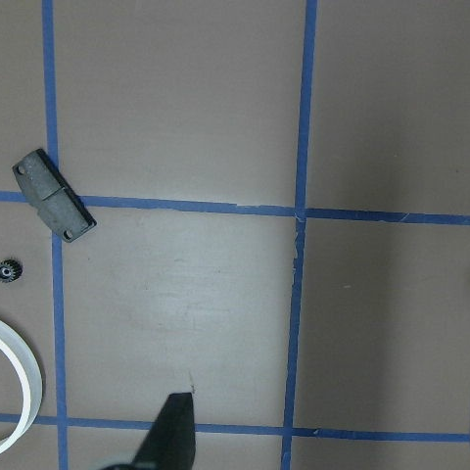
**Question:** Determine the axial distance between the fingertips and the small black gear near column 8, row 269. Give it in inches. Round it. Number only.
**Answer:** 9

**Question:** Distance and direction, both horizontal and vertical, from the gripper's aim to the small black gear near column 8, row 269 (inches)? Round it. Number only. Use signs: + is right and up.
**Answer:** -10, 0

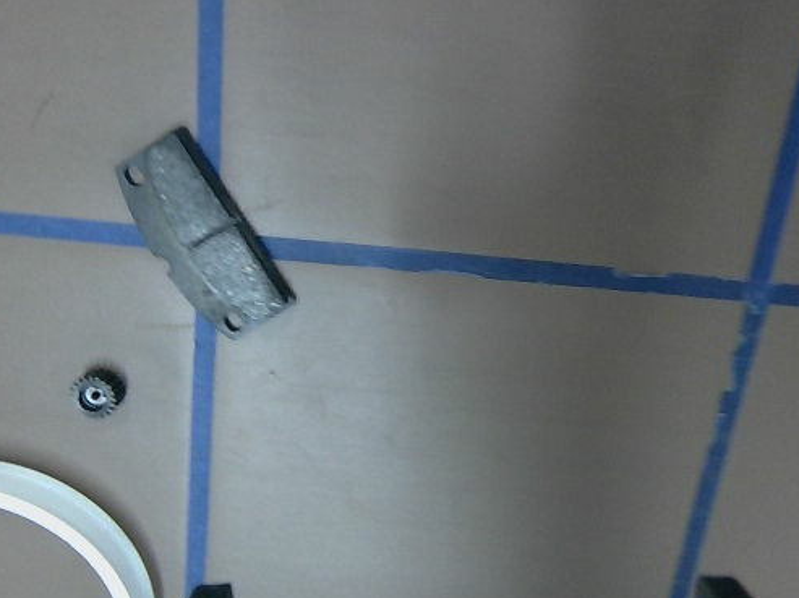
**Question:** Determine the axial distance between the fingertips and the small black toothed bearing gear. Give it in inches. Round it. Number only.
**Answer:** 7

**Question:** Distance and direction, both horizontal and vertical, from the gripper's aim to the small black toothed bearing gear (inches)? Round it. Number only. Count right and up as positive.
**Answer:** -6, 0

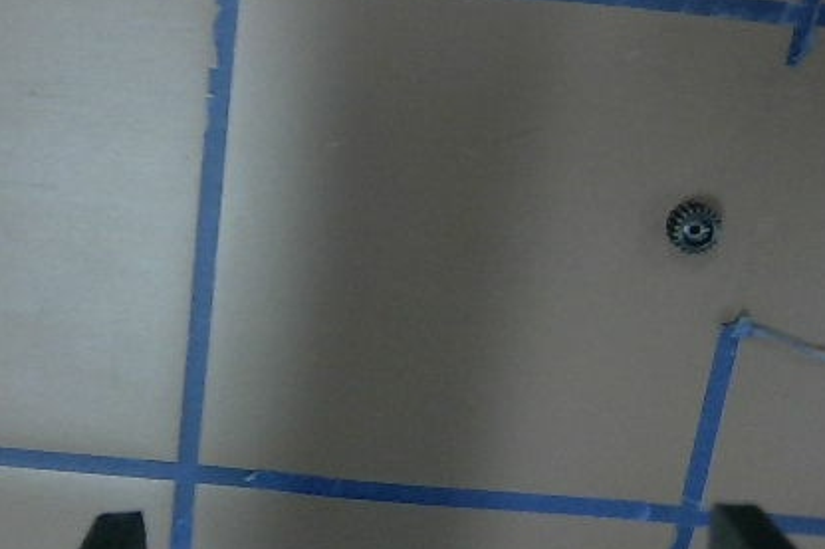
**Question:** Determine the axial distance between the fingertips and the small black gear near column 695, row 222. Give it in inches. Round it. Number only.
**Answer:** 10

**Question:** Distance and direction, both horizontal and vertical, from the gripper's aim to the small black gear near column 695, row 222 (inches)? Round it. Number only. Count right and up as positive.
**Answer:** 5, 1

